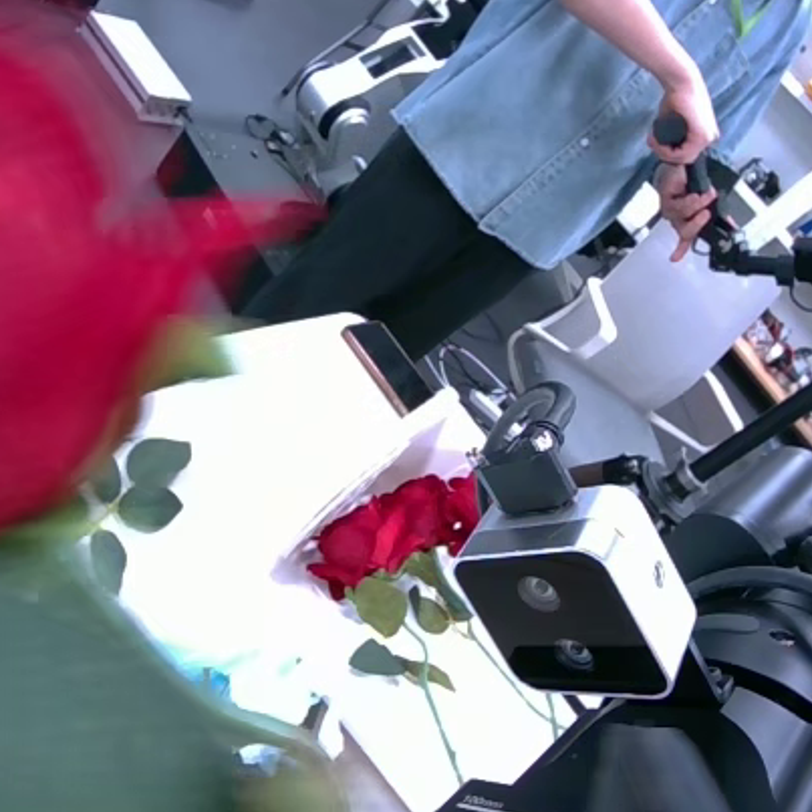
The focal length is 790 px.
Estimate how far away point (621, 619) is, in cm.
16.7
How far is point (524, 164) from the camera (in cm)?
116.4
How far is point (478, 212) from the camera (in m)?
1.209
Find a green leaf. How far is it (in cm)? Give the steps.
Position in the image: (136, 508)
Endpoints: (119, 510), (180, 510)
Span in the image = 180 - 119 = 61 px
Actual span ≈ 4.8 cm
Distance from the camera = focal length * actual span / span in the image = 790 * 4.8 / 61 = 62.2 cm
